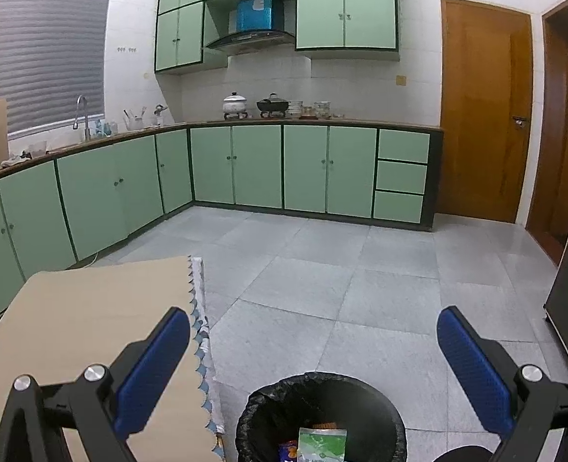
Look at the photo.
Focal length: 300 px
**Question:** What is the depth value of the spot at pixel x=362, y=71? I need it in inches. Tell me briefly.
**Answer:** Looking through the camera, the spot at pixel x=362, y=71 is about 90.7 in away.

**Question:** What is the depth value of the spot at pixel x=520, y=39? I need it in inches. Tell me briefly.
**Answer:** Looking through the camera, the spot at pixel x=520, y=39 is about 63.5 in away.

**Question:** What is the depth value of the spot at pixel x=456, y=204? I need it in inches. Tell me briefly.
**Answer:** Looking through the camera, the spot at pixel x=456, y=204 is about 94.7 in away.

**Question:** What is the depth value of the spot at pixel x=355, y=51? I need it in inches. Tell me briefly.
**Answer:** Looking through the camera, the spot at pixel x=355, y=51 is about 78.0 in away.

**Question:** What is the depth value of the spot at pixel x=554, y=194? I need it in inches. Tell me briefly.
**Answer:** Looking through the camera, the spot at pixel x=554, y=194 is about 72.3 in away.

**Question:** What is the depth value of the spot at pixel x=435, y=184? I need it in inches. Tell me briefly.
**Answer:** Looking through the camera, the spot at pixel x=435, y=184 is about 76.6 in away.

